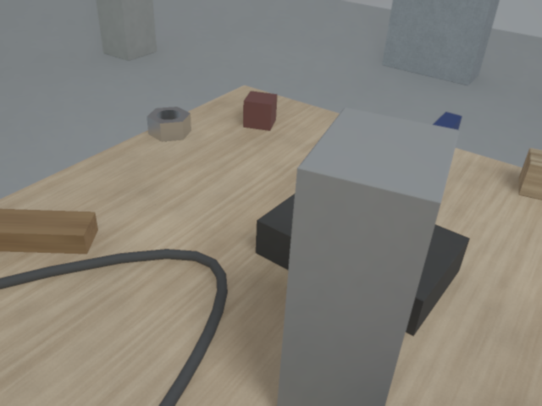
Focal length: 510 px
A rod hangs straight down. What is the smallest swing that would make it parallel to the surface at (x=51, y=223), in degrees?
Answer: 90°
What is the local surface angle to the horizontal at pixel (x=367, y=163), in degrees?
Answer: 0°
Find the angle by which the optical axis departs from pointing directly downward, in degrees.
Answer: 56°
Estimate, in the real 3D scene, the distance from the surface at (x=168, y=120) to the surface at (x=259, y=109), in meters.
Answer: 0.079 meters
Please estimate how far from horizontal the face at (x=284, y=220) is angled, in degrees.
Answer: 0°
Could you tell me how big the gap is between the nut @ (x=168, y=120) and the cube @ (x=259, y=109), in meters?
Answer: 0.046 meters
